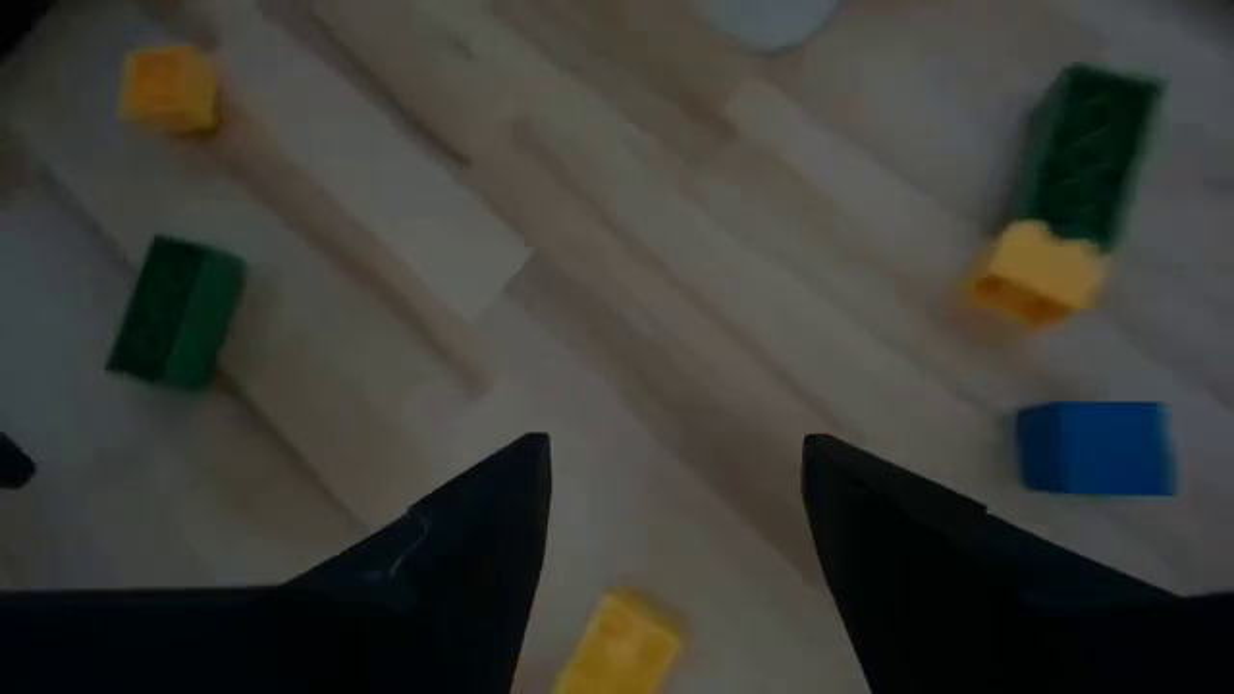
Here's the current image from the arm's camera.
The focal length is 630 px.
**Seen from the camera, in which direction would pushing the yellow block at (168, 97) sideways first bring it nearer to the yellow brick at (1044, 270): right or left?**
right

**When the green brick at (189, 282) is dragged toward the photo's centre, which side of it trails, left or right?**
left

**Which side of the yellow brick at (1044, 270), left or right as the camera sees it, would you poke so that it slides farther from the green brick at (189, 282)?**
left

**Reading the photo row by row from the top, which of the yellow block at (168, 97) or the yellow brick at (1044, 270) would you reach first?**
the yellow block

